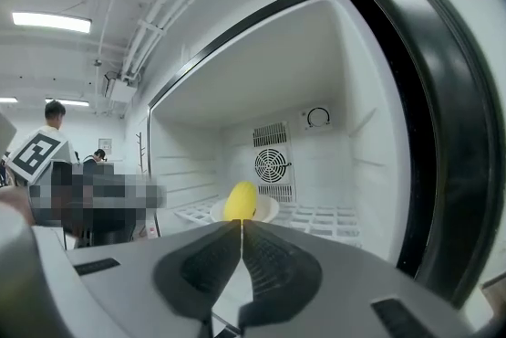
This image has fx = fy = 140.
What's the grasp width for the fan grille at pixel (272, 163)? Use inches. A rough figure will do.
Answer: 3 inches
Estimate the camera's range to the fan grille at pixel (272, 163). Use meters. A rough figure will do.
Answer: 0.31 meters or so.
